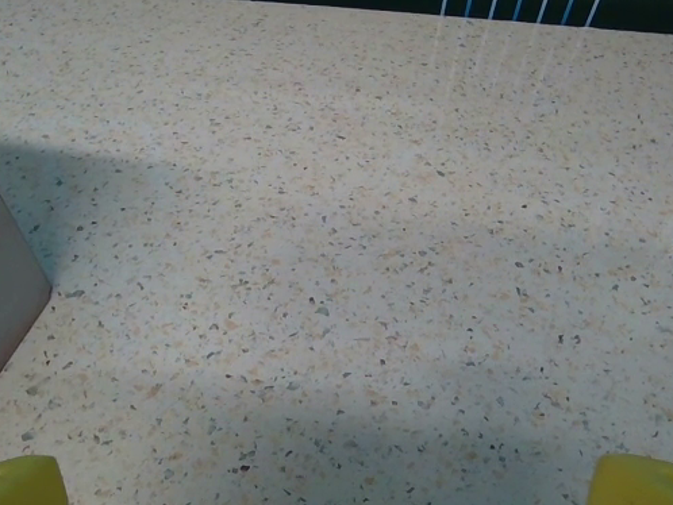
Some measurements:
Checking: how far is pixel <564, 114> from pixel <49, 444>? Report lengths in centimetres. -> 31.1 cm
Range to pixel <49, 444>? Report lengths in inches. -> 6.6 in
